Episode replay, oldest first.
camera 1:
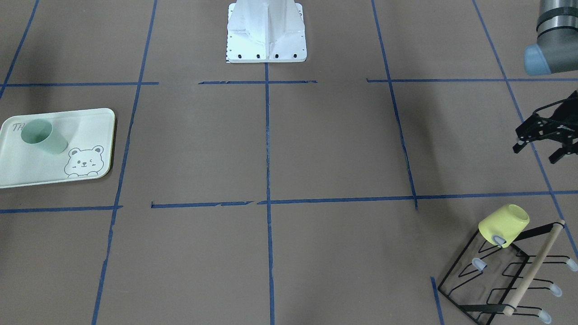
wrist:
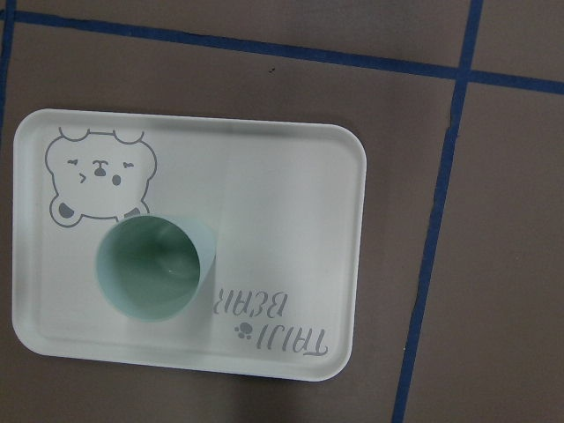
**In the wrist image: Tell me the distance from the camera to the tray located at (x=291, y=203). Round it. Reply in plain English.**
About 14 in from the camera.

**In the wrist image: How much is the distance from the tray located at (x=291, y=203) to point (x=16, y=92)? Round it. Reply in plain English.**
Around 11 in.

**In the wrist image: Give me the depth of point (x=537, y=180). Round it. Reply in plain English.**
13 in, roughly.

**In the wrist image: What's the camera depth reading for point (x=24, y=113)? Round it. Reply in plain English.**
It's 14 in away.

